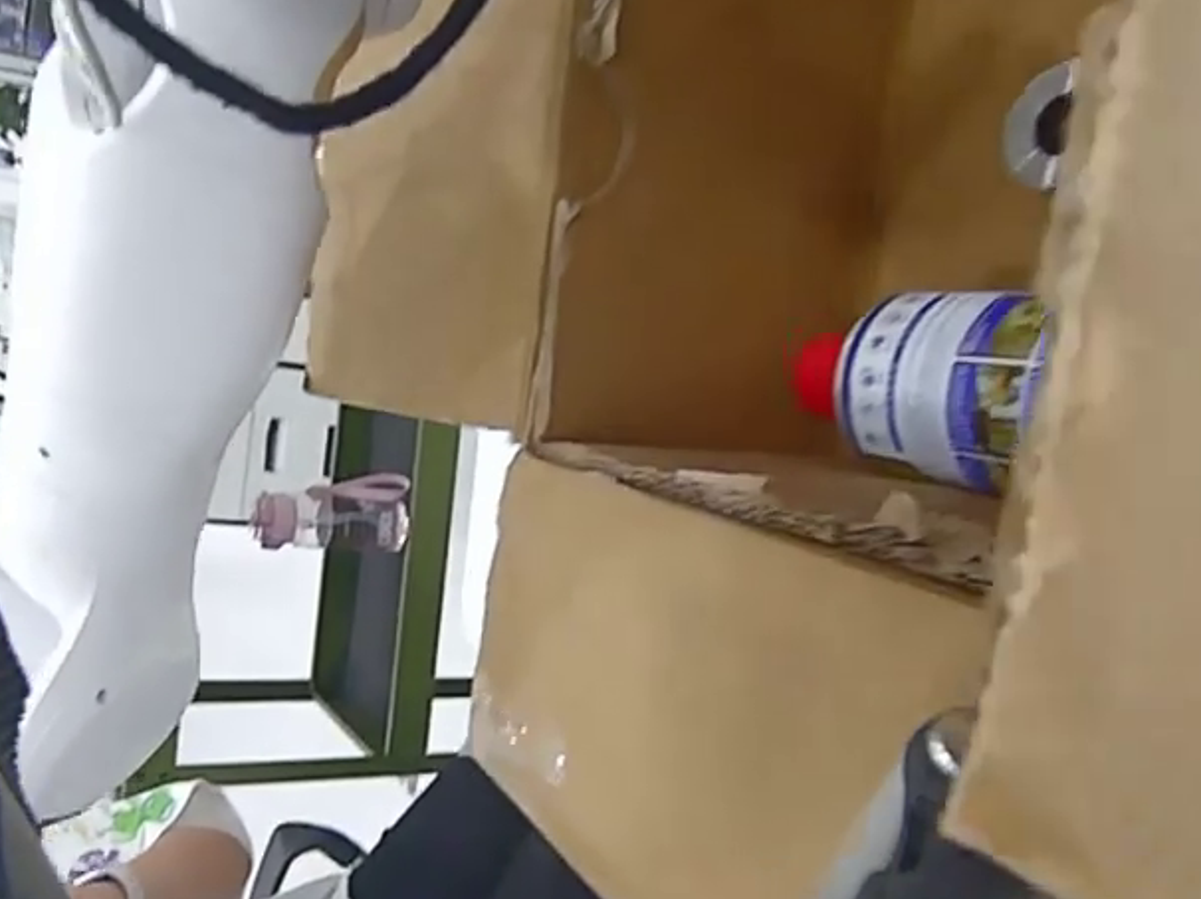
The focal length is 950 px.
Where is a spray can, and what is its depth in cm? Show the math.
Position in the image: (936, 379)
Opposite edges: (890, 459), (942, 292)
Apparent size = √((942 - 890)² + (459 - 292)²) = 175 px
True size ≈ 5.6 cm
Depth = focal length × true size / apparent size = 950 × 5.6 / 175 = 30.4 cm
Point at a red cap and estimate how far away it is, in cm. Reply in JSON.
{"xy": [821, 351], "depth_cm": 35.9}
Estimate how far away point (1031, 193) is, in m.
0.335
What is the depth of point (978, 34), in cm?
35.6
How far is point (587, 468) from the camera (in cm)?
31.0
